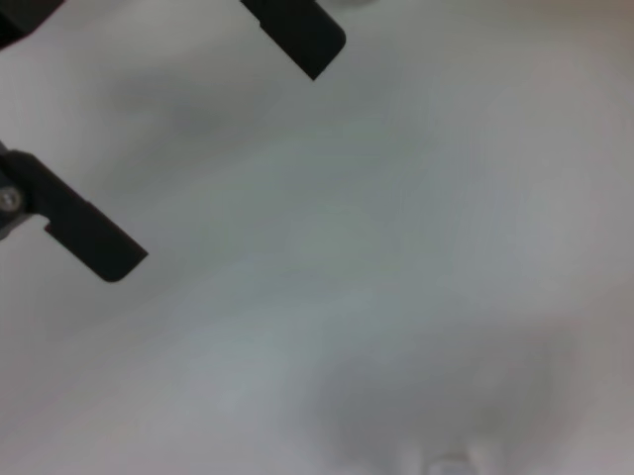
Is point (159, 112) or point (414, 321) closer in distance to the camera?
point (414, 321)

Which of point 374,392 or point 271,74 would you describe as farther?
point 271,74

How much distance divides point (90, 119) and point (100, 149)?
0.045 feet

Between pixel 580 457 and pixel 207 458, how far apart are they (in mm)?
125

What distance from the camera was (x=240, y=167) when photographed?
0.756ft

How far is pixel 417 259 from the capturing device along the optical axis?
0.219 metres

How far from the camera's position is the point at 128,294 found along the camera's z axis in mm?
222

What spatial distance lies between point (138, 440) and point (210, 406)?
0.027m

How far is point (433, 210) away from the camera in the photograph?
0.222 meters

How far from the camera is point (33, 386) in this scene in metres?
0.217

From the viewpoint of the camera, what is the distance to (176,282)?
0.729ft

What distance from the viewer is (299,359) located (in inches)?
8.40

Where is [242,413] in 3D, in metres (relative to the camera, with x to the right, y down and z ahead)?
(-0.029, 0.061, 0.211)

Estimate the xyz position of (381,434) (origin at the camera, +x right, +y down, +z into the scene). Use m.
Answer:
(0.020, 0.067, 0.206)

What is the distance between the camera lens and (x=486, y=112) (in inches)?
9.03

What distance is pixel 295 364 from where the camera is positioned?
0.213 metres

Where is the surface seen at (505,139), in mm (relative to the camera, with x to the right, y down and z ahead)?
(68, -38, 227)

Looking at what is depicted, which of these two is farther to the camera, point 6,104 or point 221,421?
point 6,104

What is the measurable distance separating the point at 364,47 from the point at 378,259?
86 mm

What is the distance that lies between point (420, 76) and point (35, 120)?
6.01 inches
